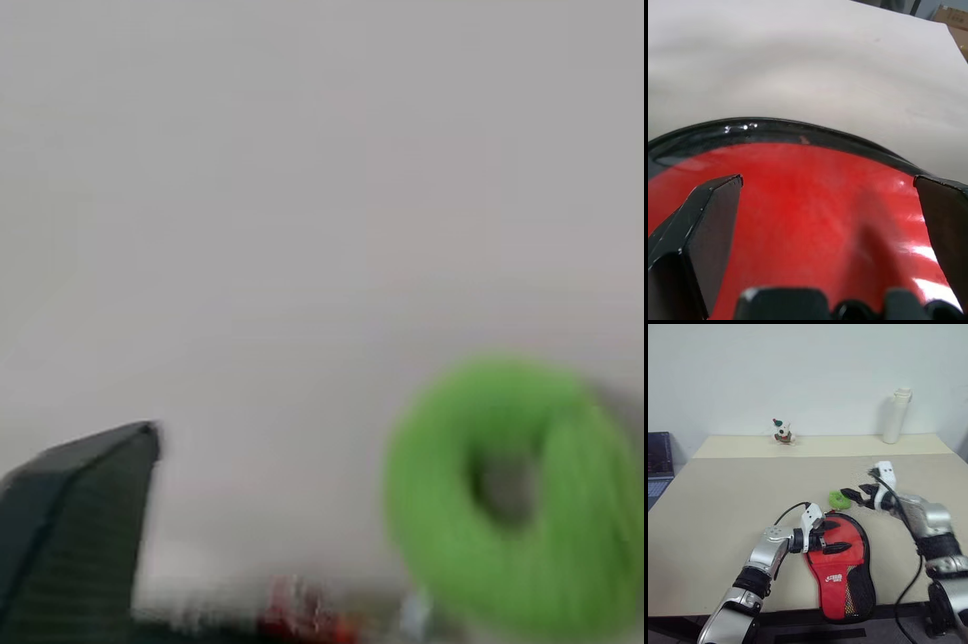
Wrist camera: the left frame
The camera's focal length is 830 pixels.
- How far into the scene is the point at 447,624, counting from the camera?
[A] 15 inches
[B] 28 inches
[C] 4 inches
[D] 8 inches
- D
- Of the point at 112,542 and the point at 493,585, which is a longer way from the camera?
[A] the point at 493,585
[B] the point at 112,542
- A
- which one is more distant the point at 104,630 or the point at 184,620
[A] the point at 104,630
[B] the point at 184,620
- B
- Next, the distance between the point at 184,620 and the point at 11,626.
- 6 inches
